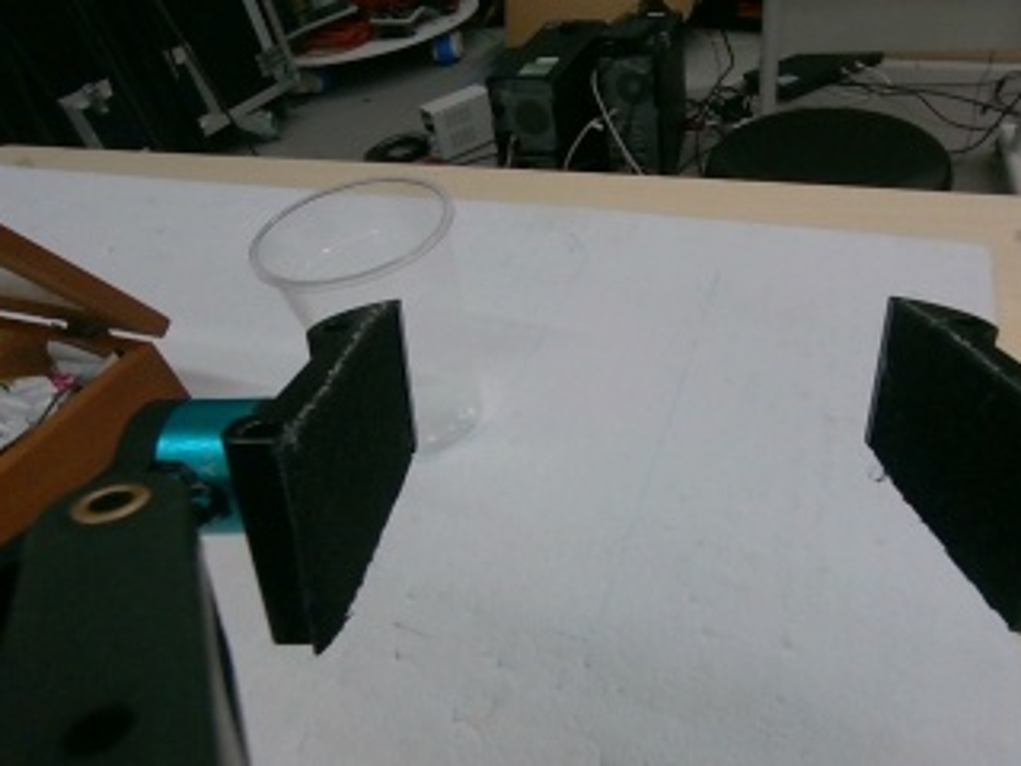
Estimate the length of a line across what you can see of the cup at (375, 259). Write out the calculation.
Actual span ≈ 8.7 cm
Opposite edges: (317, 195), (473, 367)
Span in pixels = sqrt((473 - 317)^2 + (367 - 195)^2) = 232 px
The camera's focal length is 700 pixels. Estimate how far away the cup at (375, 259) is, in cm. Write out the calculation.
Distance = focal length * actual span / span in pixels = 700 * 8.7 / 232 = 26.2 cm
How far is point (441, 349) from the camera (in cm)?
25.5
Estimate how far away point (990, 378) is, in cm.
8.3
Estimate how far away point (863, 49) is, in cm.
158.9
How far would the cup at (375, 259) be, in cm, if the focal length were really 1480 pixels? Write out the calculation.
Distance = focal length * actual span / span in pixels = 1480 * 8.7 / 232 = 55.5 cm
